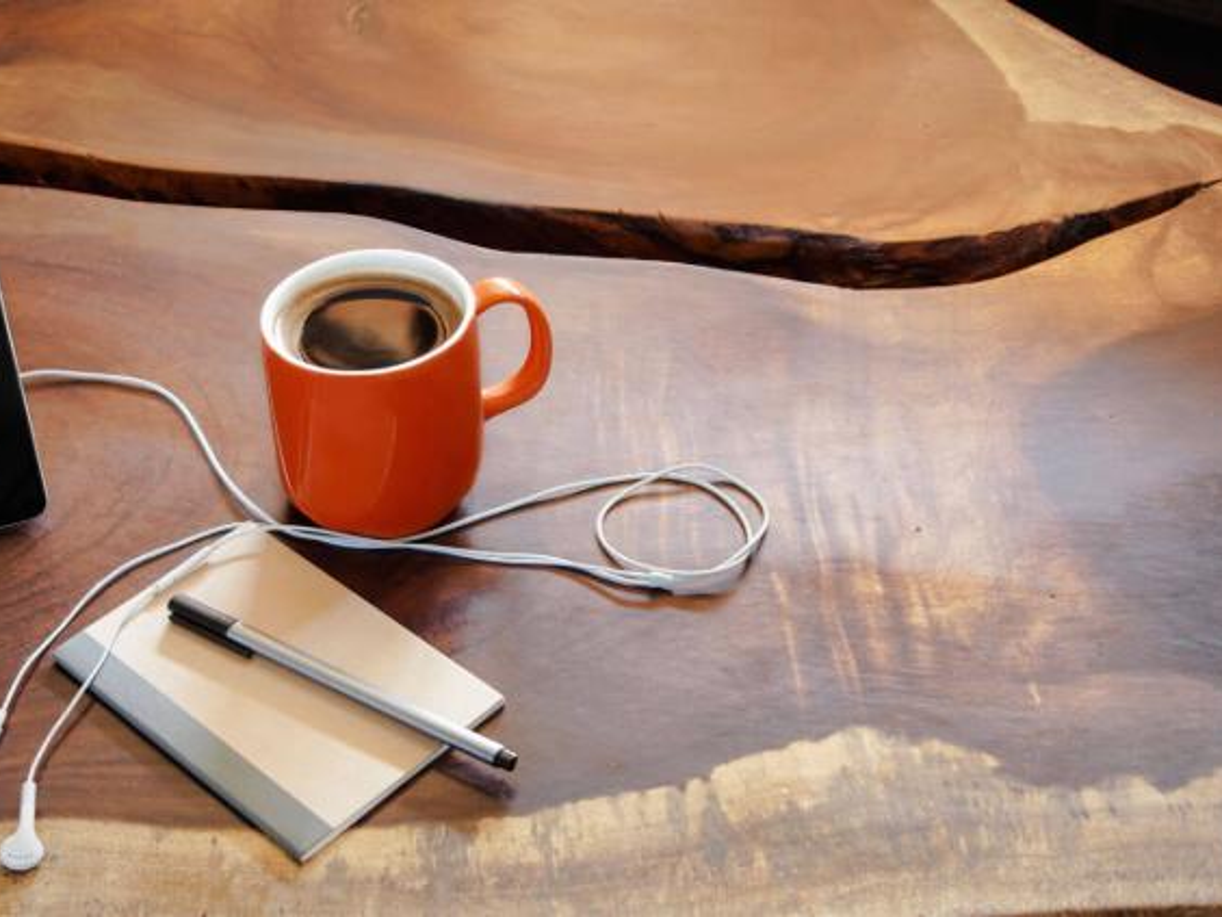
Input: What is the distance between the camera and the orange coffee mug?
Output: 90.5 centimeters
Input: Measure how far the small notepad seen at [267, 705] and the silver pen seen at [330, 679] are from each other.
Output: 2.3 centimeters
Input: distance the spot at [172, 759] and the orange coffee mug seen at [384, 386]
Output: 14.9 centimeters
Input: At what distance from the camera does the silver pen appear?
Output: 90.4 centimeters
